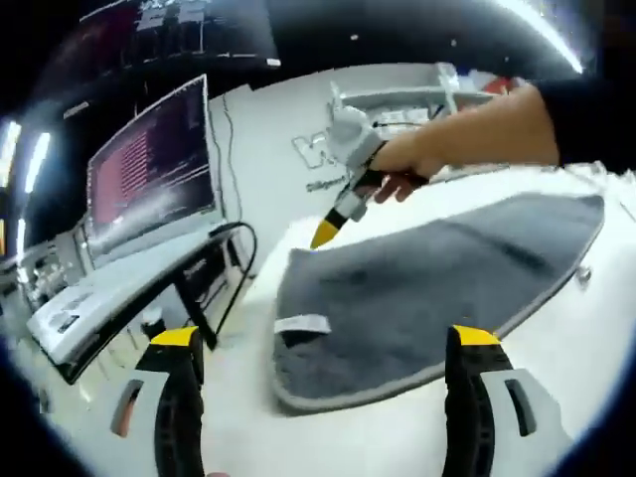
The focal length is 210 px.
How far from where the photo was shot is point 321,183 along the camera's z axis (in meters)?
2.67

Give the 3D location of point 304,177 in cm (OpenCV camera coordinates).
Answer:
(-21.6, -77.7, 263.3)

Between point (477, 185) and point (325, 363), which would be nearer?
point (325, 363)

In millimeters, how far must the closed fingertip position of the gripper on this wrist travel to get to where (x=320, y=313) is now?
118

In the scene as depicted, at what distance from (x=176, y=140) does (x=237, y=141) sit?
2526 millimetres

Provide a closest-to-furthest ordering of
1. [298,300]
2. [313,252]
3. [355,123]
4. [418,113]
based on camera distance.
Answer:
[355,123]
[298,300]
[313,252]
[418,113]

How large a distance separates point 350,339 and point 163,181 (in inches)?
12.54

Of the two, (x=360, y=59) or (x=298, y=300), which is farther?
(x=360, y=59)

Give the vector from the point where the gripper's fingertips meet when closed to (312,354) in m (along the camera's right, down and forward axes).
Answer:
(-0.006, 0.056, 0.050)

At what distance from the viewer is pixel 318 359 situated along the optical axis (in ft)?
0.54

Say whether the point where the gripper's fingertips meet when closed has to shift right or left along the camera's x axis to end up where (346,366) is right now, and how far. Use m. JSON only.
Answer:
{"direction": "right", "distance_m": 0.023}

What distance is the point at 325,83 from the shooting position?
93.78 inches

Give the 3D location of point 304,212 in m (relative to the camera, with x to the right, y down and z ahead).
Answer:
(-0.218, -0.334, 2.714)

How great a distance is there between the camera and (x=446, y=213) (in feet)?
1.55

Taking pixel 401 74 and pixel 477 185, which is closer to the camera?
pixel 477 185

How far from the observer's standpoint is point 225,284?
2276 millimetres

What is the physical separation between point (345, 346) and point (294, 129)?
9.157ft

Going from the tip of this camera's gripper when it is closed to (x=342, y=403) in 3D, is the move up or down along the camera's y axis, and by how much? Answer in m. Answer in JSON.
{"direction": "down", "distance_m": 0.065}

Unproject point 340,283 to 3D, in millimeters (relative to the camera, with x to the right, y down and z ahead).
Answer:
(27, 65, 298)

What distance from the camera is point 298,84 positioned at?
2.35 meters

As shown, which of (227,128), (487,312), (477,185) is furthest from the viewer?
(227,128)

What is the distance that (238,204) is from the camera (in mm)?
2466

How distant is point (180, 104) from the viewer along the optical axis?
0.743 feet

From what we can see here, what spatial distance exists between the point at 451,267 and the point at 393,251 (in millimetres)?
126

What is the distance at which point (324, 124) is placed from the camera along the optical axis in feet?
8.25

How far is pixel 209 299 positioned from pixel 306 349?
81.67 inches

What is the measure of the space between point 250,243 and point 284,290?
243.0 centimetres
